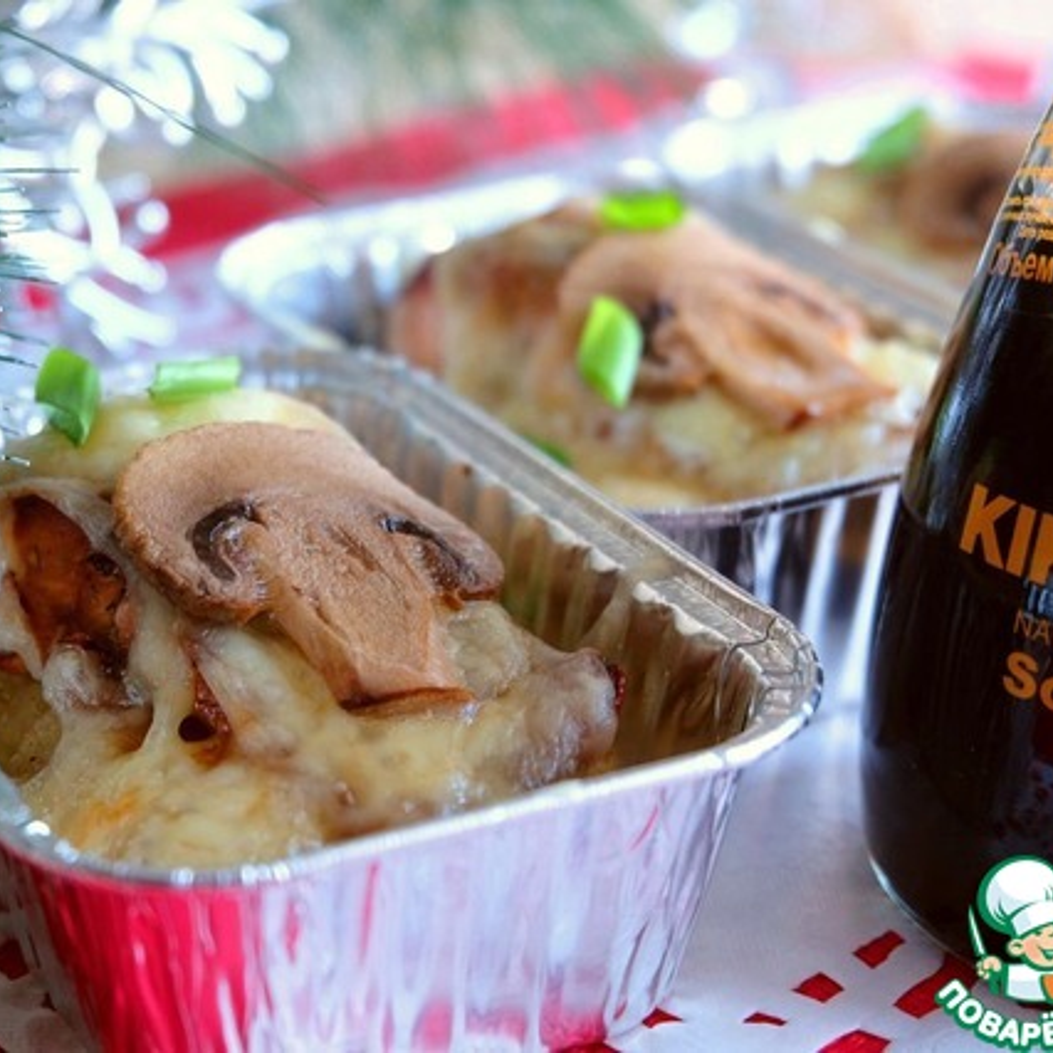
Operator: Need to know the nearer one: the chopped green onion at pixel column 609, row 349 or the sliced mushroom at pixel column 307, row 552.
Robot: the sliced mushroom
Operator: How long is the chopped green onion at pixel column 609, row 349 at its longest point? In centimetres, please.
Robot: 1.3 cm
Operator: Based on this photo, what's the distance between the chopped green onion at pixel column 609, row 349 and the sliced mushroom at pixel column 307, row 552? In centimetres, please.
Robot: 8.3 cm
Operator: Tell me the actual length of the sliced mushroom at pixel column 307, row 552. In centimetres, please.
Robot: 4.0 cm
